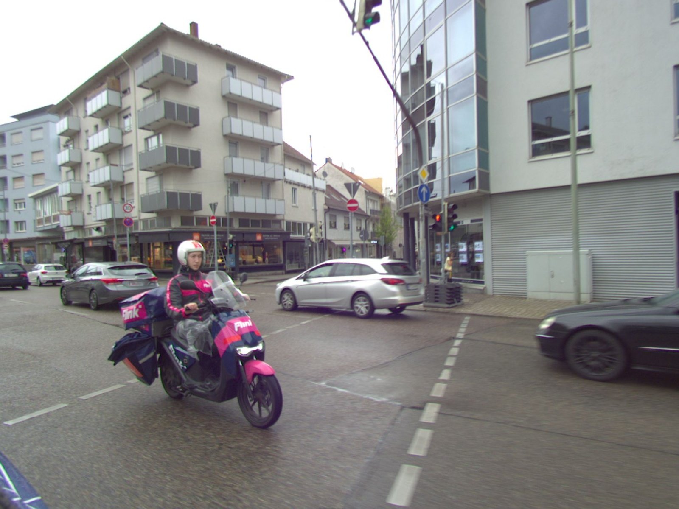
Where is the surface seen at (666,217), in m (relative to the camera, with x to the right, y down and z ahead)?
(8.79, -0.97, 11.53)

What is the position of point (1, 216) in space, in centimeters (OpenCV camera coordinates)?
(-4437, -493, 5499)

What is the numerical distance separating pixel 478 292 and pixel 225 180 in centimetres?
2184

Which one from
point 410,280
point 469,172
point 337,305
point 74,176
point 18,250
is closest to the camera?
point 410,280

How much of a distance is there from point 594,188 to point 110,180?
103ft

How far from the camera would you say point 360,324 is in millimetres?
9998

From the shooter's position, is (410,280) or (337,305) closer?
(410,280)

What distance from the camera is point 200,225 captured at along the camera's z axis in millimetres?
34896

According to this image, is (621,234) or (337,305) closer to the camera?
(337,305)

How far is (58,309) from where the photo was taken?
14.1 meters

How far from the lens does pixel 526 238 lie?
1384cm

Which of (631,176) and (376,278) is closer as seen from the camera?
(376,278)

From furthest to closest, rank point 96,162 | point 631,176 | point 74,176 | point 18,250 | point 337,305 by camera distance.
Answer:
point 18,250 > point 74,176 > point 96,162 > point 631,176 > point 337,305

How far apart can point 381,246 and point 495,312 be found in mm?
38975

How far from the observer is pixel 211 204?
30.2 meters

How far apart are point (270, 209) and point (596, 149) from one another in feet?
79.7

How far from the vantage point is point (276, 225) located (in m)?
35.7

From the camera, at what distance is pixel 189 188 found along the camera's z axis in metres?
28.9

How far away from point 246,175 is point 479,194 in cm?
2101

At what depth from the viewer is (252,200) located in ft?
108

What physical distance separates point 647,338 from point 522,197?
32.2ft

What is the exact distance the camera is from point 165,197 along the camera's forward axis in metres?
26.5

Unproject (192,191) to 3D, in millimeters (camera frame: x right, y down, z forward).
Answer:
(-10154, -4191, 28998)
